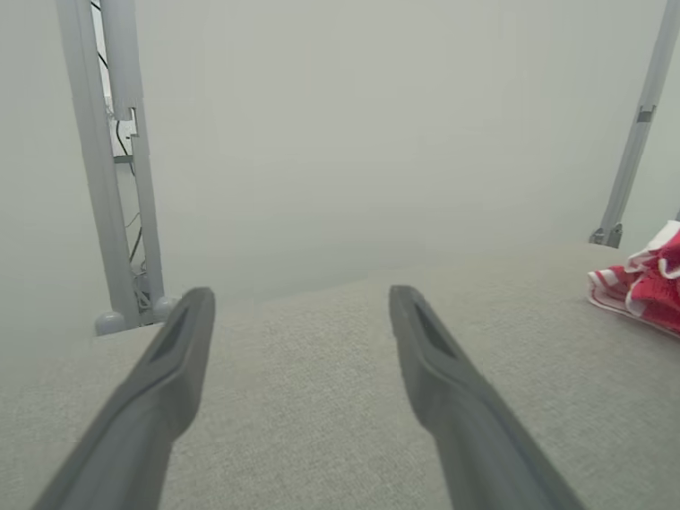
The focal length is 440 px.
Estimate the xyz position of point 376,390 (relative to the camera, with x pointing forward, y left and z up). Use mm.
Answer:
(265, -22, -82)

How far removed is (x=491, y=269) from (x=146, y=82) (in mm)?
445

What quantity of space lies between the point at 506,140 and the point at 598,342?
0.558 metres

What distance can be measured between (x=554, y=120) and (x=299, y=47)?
0.523 meters

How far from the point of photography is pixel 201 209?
1.958ft

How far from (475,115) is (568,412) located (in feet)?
1.970

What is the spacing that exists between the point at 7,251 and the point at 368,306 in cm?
43.5

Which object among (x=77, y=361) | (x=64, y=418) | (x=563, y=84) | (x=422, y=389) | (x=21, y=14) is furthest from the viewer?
(x=563, y=84)

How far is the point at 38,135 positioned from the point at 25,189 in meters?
0.063

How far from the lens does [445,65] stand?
69.2cm

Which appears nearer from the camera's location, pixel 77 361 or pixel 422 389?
pixel 422 389

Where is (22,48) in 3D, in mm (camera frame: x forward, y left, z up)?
(432, 328, 214)

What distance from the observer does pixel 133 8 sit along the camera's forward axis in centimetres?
47.6

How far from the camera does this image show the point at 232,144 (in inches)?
23.02

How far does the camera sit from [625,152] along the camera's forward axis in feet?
3.216

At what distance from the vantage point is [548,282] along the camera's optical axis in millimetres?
434

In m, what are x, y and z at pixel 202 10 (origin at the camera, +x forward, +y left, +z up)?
(0.510, 0.160, 0.287)

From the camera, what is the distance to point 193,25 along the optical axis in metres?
0.511

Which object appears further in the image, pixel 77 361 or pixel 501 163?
pixel 501 163

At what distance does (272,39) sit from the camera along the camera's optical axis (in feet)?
1.836

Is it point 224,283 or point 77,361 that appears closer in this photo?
point 77,361

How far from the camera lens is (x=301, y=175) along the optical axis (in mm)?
648

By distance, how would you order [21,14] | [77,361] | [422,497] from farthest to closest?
1. [21,14]
2. [77,361]
3. [422,497]
